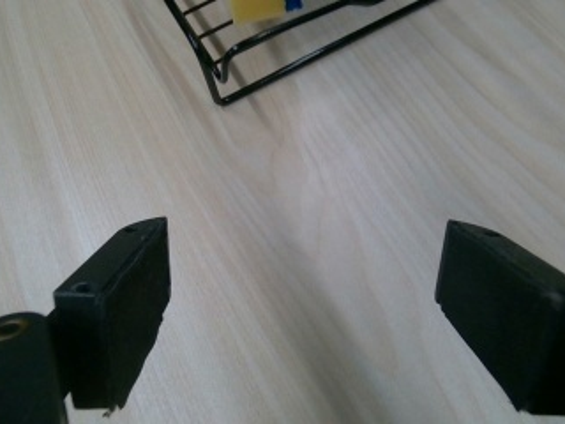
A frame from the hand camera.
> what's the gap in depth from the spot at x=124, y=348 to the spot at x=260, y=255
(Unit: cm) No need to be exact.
Roughly 11 centimeters.
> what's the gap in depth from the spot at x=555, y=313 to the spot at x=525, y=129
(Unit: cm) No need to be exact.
Roughly 13 centimeters.
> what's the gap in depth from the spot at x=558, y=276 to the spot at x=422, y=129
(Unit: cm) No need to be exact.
Roughly 12 centimeters.
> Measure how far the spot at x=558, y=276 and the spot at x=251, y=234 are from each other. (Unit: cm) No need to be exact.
Roughly 13 centimeters.
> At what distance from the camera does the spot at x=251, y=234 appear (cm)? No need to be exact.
Roughly 18 centimeters.
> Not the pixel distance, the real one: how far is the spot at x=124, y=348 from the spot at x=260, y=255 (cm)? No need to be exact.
Roughly 11 centimeters.
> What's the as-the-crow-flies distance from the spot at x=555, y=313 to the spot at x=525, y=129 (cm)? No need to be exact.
Roughly 16 centimeters.
